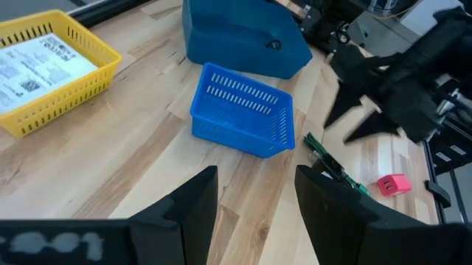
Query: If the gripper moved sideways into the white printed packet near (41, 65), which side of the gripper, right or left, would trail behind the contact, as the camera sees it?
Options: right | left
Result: right
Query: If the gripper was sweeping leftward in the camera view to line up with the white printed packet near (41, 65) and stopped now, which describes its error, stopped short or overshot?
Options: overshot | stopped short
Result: stopped short
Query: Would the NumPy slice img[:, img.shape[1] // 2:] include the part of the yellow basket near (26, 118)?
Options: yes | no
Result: no
